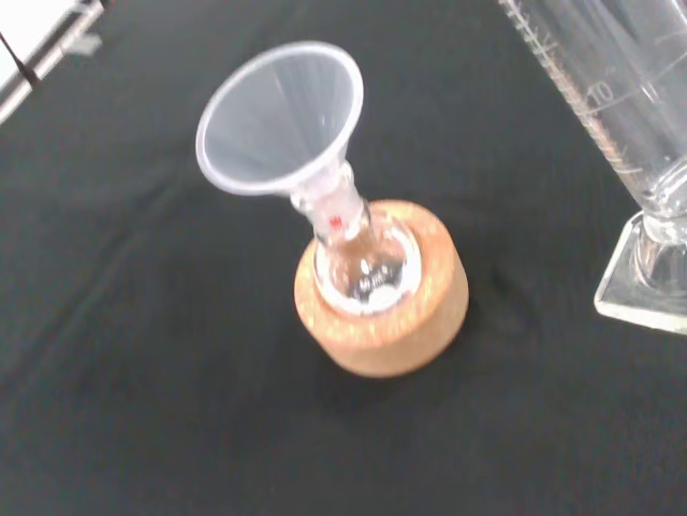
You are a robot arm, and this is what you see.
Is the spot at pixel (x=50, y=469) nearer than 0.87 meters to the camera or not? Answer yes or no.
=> yes
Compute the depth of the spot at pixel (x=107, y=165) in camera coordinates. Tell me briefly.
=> From where the picture was taken, the spot at pixel (x=107, y=165) is about 0.495 meters away.
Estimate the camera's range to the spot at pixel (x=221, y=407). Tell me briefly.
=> The spot at pixel (x=221, y=407) has a depth from the camera of 0.333 meters.
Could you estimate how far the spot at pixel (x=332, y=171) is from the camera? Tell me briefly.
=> Looking through the camera, the spot at pixel (x=332, y=171) is about 0.236 meters away.
